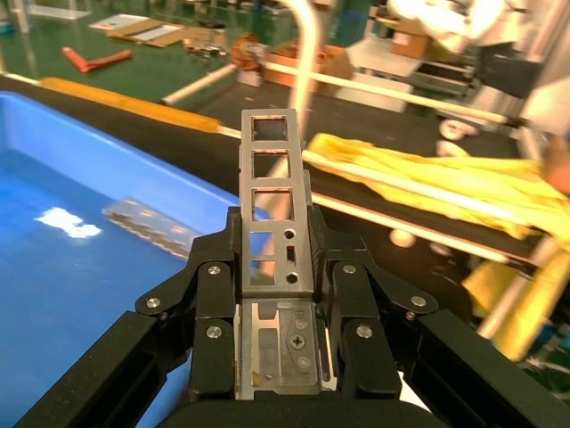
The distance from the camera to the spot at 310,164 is 103.8 cm.
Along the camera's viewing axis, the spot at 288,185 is 16.7 cm out.
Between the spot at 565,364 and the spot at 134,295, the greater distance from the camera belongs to the spot at 565,364.
